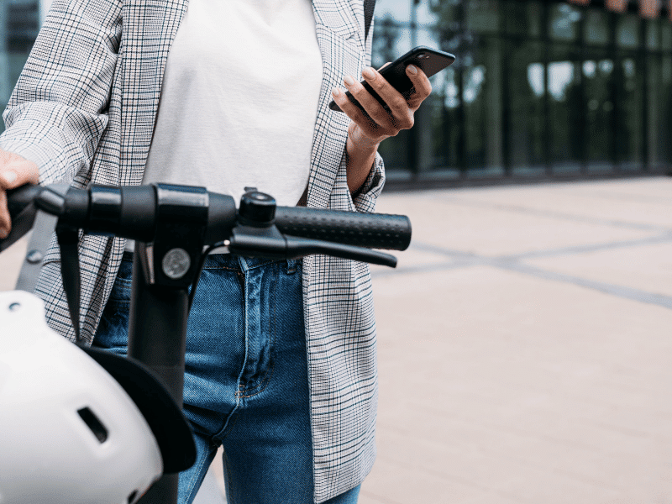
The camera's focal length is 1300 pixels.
Looking at this picture, how long is the ribbed rubber grip near (346,227)?
1: 25.7 cm 2: 3.2 cm 3: 12.8 cm 4: 6.4 cm
3: 12.8 cm
To grasp the black cable near (201,267), what opening width is needed in cm?
0.5 cm.
How long is the black smartphone near (401,76) physically?
1: 14.1 cm 2: 21.0 cm
1: 14.1 cm
real length of the brake lever near (299,247)?
1: 8.9 cm 2: 15.0 cm
2: 15.0 cm
how wide the ribbed rubber grip near (346,227) is?
1: 2.8 cm 2: 1.7 cm
1: 2.8 cm
What depth would a depth sensor at the camera report for the ribbed rubber grip near (346,227)?
1: 77.5 cm 2: 49.3 cm 3: 191.0 cm 4: 121.6 cm
4: 121.6 cm
